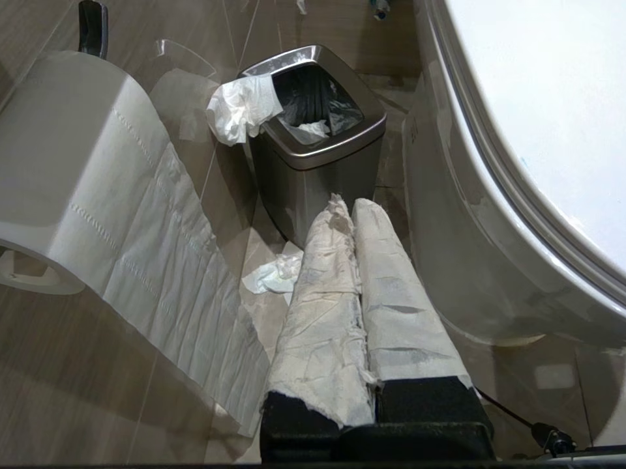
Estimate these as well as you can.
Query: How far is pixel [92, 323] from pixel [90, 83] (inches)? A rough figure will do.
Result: 9 inches.
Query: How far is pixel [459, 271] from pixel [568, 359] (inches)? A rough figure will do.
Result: 10 inches.
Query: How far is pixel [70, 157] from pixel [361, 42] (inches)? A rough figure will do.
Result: 41 inches.
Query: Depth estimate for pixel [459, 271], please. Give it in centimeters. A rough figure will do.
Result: 68 centimeters.
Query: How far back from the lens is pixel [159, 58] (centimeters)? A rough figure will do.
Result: 43 centimeters.
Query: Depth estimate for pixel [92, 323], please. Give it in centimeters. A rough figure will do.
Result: 35 centimeters.
